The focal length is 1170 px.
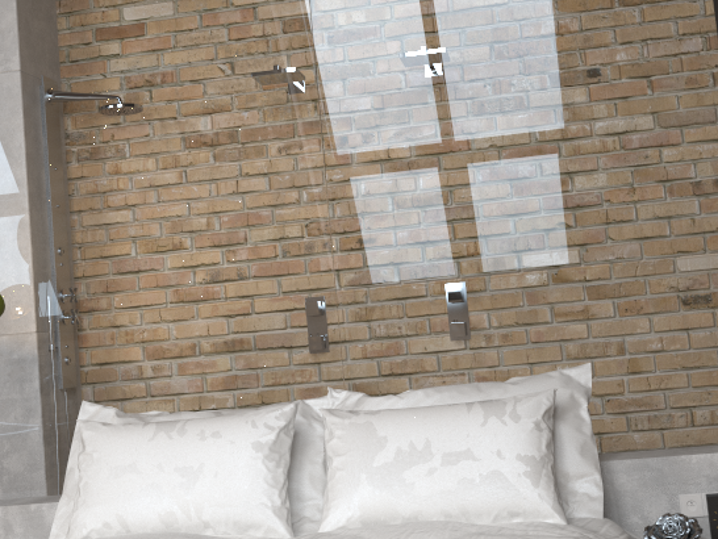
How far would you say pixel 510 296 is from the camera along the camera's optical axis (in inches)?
157

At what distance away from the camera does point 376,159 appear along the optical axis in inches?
161

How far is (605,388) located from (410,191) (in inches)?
37.0

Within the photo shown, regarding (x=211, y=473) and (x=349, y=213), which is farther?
(x=349, y=213)

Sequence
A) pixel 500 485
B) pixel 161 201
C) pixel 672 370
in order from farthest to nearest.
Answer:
pixel 161 201
pixel 672 370
pixel 500 485

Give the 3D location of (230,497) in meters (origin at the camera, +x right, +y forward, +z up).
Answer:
(-0.38, 3.48, -0.67)

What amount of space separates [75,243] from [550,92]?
1.79 m

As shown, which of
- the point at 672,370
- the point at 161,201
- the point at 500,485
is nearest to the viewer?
the point at 500,485

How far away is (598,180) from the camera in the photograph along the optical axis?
3.96m

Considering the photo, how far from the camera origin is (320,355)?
4.10 meters

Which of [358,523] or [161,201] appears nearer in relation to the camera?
[358,523]

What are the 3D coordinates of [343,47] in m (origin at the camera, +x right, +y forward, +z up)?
(-0.05, 4.13, 0.79)

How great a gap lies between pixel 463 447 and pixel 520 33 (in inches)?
58.8

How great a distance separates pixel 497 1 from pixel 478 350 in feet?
3.99

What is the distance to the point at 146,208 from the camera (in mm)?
4226

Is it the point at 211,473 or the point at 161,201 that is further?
the point at 161,201

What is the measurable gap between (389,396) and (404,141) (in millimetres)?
917

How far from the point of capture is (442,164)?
4.05m

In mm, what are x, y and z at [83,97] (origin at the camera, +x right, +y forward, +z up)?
(-1017, 4285, 634)

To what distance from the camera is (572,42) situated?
3.99 m

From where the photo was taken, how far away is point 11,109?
4.33 metres

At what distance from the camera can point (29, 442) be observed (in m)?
4.26

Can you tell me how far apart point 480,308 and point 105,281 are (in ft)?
4.45
